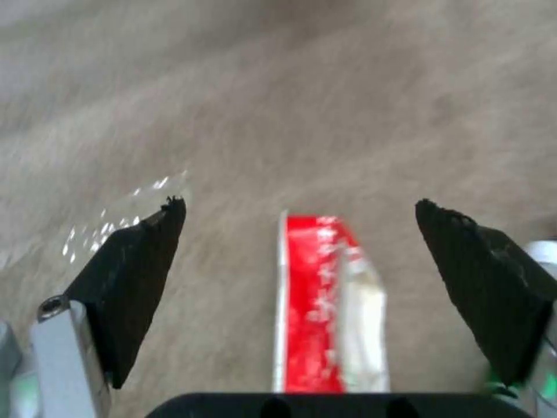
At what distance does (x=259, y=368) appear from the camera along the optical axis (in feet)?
0.825

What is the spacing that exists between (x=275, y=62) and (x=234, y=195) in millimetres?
165

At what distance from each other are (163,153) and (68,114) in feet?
0.534

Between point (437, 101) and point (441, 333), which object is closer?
point (441, 333)

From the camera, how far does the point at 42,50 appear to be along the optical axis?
1.467 feet

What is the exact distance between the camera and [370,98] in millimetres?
352

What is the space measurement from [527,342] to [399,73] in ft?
1.124

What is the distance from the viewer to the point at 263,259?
0.289 metres

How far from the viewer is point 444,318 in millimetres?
253

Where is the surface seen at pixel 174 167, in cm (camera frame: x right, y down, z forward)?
(-12.6, -3.9, 34.1)

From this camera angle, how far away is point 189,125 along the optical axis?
1.190 ft

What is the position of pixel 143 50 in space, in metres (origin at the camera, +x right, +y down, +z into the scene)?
(-0.206, -0.181, 0.425)

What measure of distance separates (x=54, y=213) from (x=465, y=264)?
405 millimetres

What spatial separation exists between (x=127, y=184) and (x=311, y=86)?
0.810ft

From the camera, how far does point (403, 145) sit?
323 millimetres

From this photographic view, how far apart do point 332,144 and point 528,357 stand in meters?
0.273

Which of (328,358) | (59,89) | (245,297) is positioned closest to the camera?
(328,358)

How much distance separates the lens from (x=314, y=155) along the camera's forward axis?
1.080 feet

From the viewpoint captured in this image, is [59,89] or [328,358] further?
[59,89]

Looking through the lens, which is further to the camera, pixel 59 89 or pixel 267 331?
pixel 59 89

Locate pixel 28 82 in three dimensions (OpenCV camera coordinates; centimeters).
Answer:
(-37.7, -14.5, 42.3)

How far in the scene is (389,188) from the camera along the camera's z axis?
305 millimetres

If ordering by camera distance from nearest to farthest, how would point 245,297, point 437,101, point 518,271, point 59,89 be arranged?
point 518,271 < point 245,297 < point 437,101 < point 59,89
